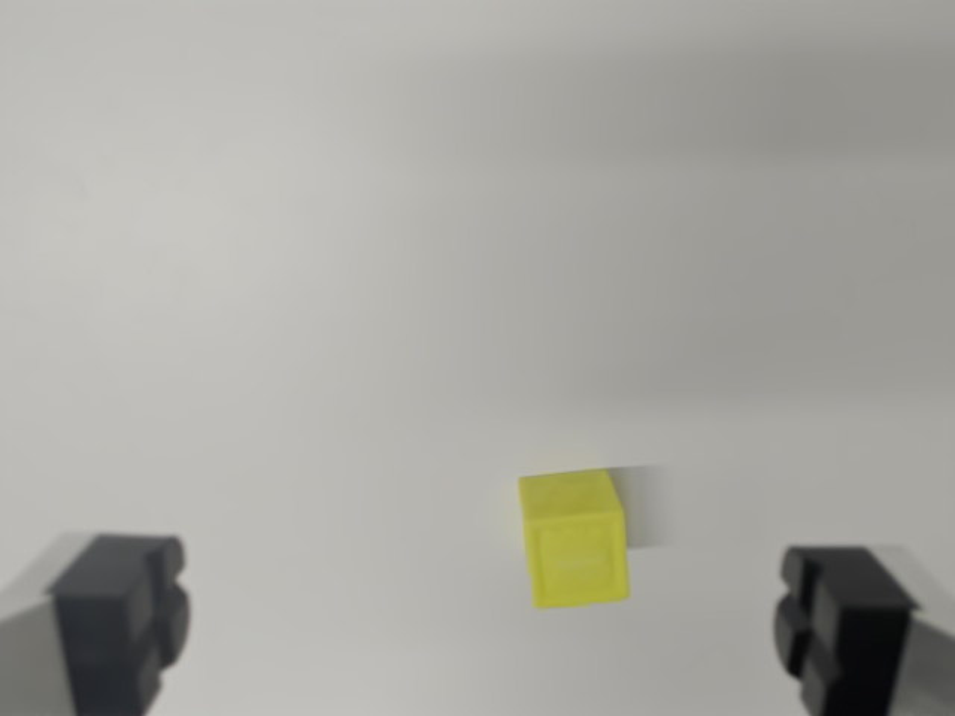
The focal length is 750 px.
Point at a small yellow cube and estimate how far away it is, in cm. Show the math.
Pixel: (572, 540)
Edges: (568, 473), (584, 604)
Size in the image = √((584 − 568)² + (604 − 473)²) = 132 px
Real size ≈ 7.4 cm
Depth = focal length × real size / size in the image = 750 × 7.4 / 132 = 42.0 cm
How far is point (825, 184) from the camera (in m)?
0.408
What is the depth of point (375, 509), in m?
0.461
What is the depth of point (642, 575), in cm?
47.4
